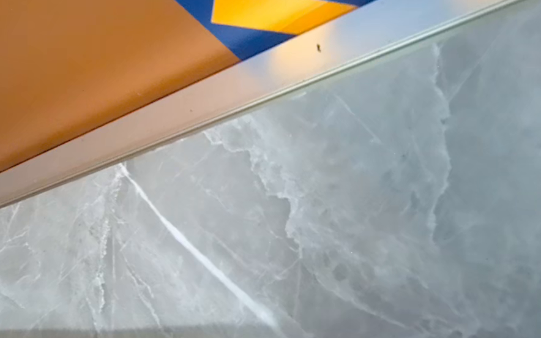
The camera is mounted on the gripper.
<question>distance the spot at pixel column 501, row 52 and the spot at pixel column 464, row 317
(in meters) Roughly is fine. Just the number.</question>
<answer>0.07</answer>
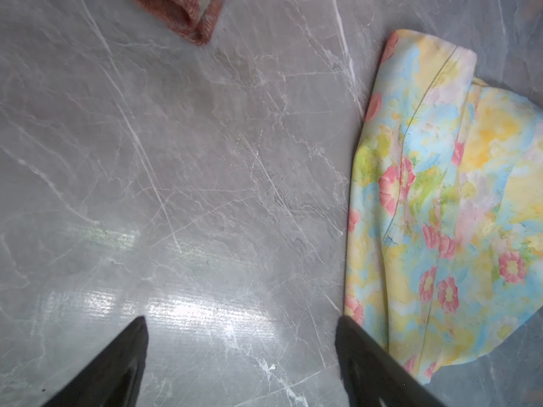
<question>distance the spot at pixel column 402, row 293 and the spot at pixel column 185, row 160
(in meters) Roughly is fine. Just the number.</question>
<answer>0.26</answer>
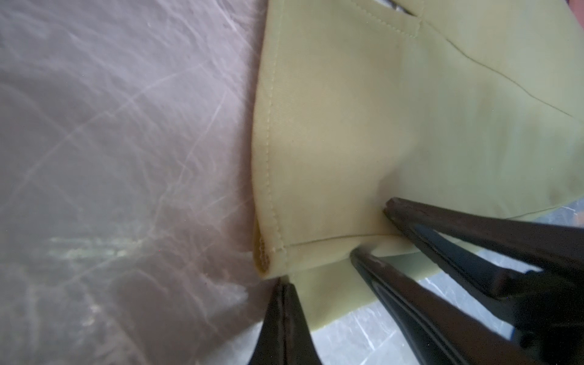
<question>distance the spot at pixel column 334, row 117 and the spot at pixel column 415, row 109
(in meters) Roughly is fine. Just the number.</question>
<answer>0.06</answer>
